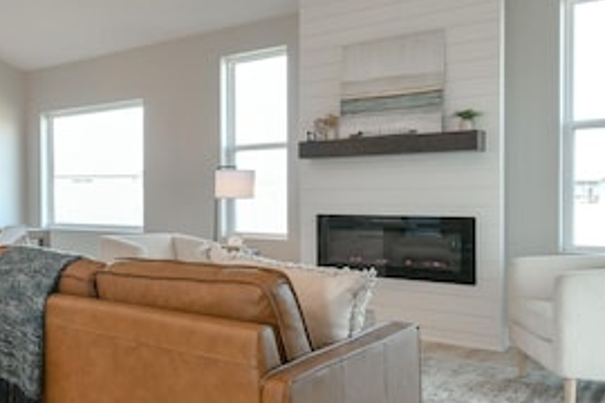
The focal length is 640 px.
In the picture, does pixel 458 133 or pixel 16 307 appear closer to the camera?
pixel 16 307

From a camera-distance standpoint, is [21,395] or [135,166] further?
[135,166]

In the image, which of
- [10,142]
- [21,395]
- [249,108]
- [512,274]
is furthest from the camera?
[10,142]

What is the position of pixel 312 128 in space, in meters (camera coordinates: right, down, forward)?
(0.04, -0.62, 5.64)

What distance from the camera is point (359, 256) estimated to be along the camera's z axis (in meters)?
5.48

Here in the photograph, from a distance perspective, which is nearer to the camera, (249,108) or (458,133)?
(458,133)

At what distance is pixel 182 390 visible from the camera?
1732 mm

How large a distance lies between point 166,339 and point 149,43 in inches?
220

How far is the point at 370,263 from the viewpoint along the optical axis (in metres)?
5.42

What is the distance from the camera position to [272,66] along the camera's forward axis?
6206 mm

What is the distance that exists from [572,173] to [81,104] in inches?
199

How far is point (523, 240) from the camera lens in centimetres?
516

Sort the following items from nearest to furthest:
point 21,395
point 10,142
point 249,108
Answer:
point 21,395
point 249,108
point 10,142

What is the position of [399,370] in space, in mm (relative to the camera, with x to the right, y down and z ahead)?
(291, 551, 2212)

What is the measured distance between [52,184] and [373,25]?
14.9ft

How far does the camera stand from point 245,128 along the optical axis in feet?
20.8

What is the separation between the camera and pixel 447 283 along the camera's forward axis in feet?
16.9

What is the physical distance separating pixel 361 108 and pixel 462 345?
1.95 meters

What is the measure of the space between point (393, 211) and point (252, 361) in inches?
150

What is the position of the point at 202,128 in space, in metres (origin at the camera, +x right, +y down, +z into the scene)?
(-1.05, -0.75, 6.46)

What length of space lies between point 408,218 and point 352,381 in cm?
348

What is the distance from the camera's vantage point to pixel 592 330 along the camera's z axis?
3.59m

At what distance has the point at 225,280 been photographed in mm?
1808
